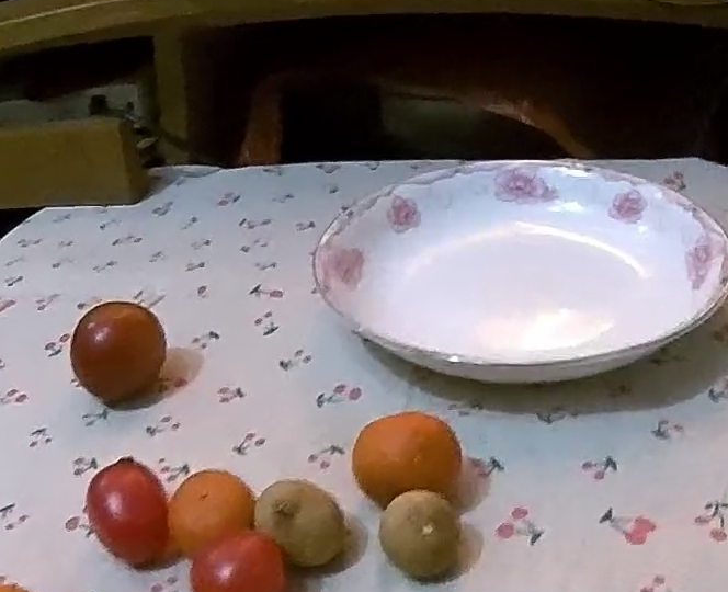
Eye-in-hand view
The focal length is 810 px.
Prompt: Is the spot at (340, 542) or is the spot at (557, 247) the farther one from the camera?
Response: The spot at (557, 247) sits farther back.

Prompt: Is the spot at (12, 286) more remote from the camera than the spot at (696, 271)?
Response: Yes.

Prompt: Compare the spot at (206, 480) with the spot at (76, 481): which one is closer to the camera?
Response: The spot at (206, 480) is closer to the camera.

Prompt: How far into the scene is the spot at (576, 390), counting from the camera (cm)? Round it.
Response: Depth: 31 centimeters.

Prompt: How distant is the spot at (206, 480) from the spot at (12, 286) (cm)? Round it.
Response: Around 25 centimeters.

Prompt: I need the actual distance from the spot at (696, 271) to the spot at (76, 481), not the on-screen one. (in cm) Round it.
Response: roughly 28 centimeters

